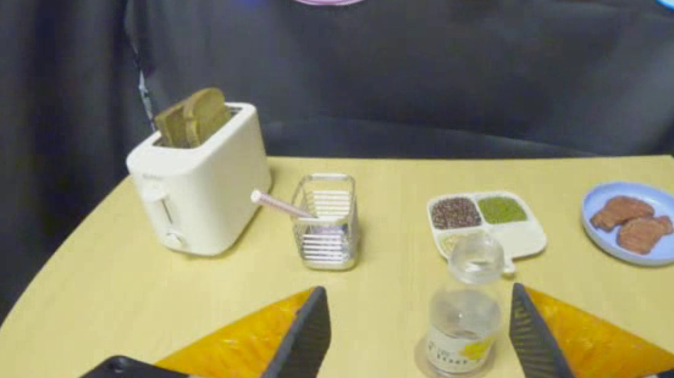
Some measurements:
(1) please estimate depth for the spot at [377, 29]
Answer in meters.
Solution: 0.716 m from the camera.
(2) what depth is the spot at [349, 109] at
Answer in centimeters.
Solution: Estimated at 82.7 cm.
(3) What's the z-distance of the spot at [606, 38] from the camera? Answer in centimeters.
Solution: 61.1 cm or so.
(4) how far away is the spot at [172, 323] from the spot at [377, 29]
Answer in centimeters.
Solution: Somewhere around 66.9 cm.
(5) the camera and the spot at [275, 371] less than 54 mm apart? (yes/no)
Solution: no
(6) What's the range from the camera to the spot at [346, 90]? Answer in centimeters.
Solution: 80.6 cm or so.
